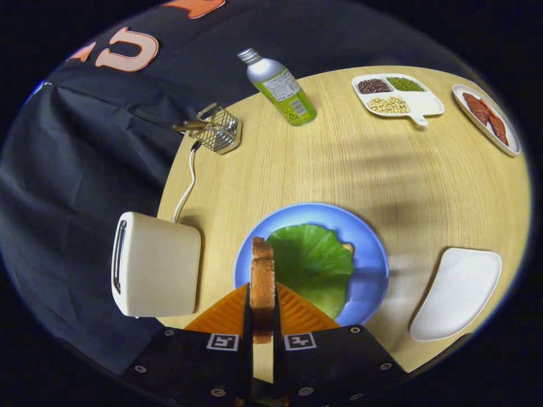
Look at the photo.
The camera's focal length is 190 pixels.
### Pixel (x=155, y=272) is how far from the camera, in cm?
Roughly 24.8 cm

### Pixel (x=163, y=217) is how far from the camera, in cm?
Roughly 51.4 cm

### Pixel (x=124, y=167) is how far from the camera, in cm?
Roughly 72.1 cm

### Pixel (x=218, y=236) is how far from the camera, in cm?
Roughly 34.7 cm

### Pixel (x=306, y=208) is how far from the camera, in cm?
Roughly 23.4 cm

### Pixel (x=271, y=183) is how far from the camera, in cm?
Roughly 32.0 cm

